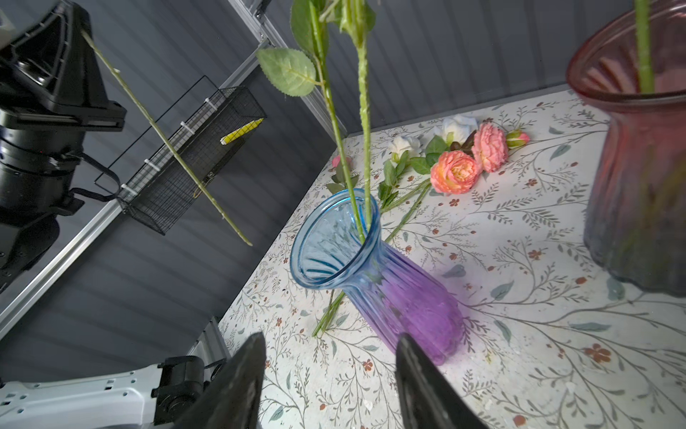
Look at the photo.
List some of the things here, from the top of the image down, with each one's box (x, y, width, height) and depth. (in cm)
1. green flower stem: [309, 2, 56, 241]; 20.6 cm
2. green flower stem: [357, 34, 15, 196]; 13.8 cm
3. black wire basket: [118, 87, 148, 148]; 62.2 cm
4. white flower: [439, 114, 39, 31]; 45.1 cm
5. orange pink flower: [472, 123, 36, 50]; 37.7 cm
6. white flower: [389, 136, 32, 26]; 53.3 cm
7. orange pink flower: [431, 151, 51, 43]; 40.7 cm
8. blue purple glass vase: [290, 191, 174, 174]; 23.6 cm
9. green flower stem: [312, 290, 33, 47]; 44.6 cm

